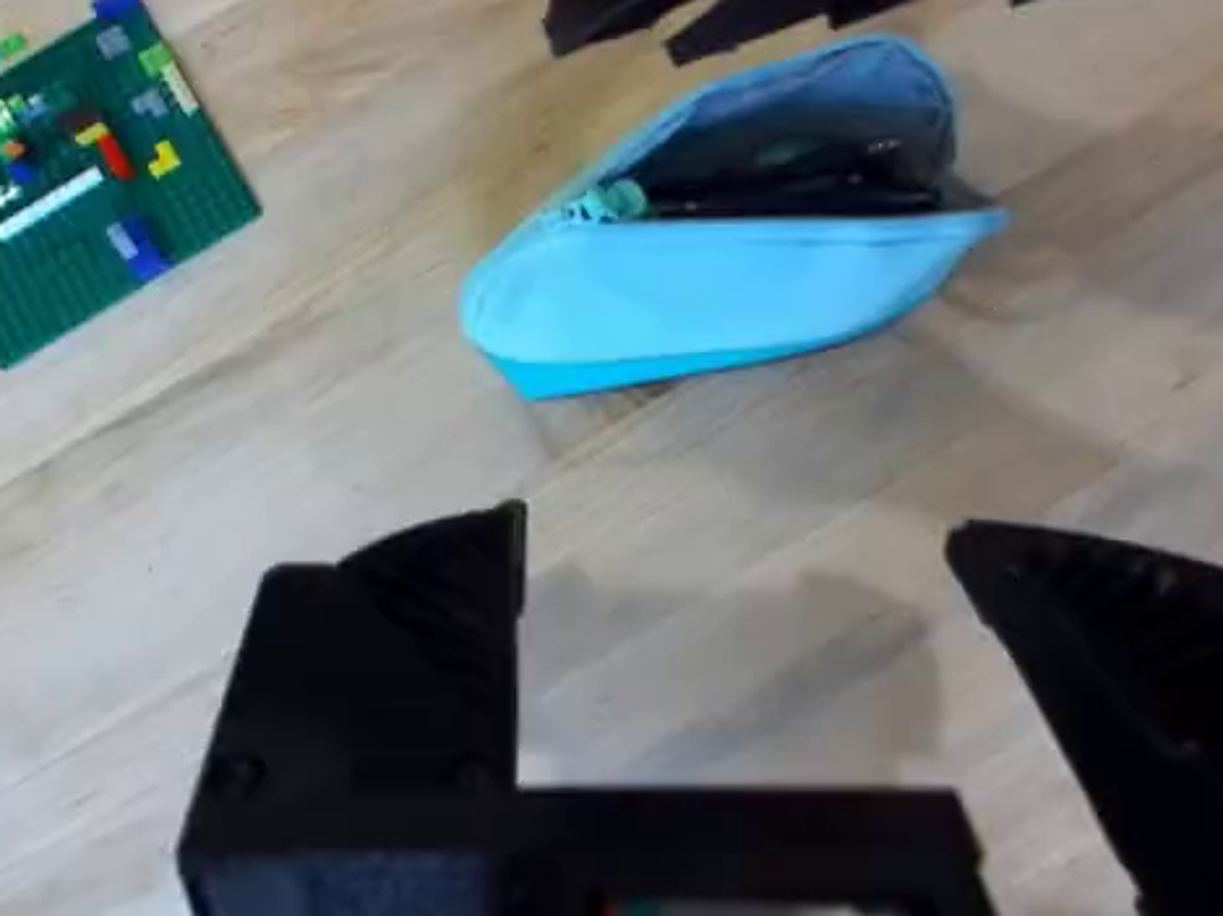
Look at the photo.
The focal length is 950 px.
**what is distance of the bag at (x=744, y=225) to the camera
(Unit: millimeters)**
The distance between the lens and the bag at (x=744, y=225) is 369 millimeters.

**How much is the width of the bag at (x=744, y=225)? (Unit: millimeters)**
A gripper closing on the bag at (x=744, y=225) needs an opening of about 120 millimeters.

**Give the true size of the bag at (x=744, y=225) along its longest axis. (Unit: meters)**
The longest measurement of the bag at (x=744, y=225) is around 0.228 meters.

